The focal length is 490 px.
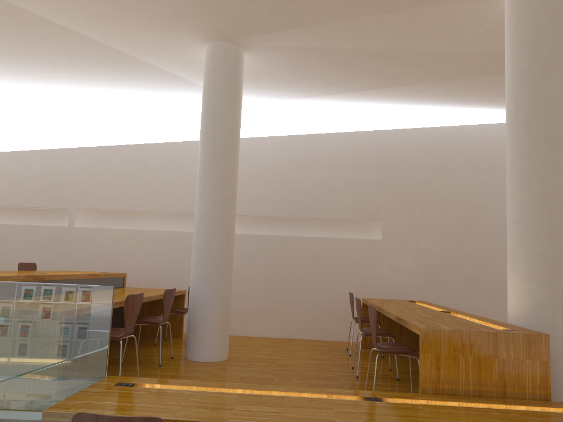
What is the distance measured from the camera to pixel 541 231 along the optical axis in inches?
134

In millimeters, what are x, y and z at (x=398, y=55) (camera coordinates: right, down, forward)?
(1233, -1644, 5144)

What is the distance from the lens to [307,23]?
4593mm

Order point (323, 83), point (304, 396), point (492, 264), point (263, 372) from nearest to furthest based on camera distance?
point (304, 396) → point (263, 372) → point (323, 83) → point (492, 264)

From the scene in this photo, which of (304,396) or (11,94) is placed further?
(11,94)

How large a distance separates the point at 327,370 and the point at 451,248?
2.90 meters

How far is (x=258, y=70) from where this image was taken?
5.77m

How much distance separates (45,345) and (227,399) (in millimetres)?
1261

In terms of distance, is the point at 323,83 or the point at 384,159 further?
the point at 384,159

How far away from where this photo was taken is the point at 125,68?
19.9 ft

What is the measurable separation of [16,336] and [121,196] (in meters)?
4.06

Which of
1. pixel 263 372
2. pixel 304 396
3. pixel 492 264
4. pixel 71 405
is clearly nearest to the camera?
pixel 71 405

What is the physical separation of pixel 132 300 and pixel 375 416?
2.02 metres

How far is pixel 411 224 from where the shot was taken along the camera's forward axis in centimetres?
666

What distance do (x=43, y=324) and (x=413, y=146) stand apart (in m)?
5.26

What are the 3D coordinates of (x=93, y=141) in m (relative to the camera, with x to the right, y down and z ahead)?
(-2.76, -1.02, 7.16)

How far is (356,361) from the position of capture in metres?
5.11

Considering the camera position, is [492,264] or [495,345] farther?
[492,264]

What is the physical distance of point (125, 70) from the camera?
20.0 ft

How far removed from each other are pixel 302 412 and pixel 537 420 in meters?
1.19

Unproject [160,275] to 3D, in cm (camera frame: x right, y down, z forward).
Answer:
(-167, 89, 675)

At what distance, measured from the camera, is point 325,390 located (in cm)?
287

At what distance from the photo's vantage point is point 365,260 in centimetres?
663
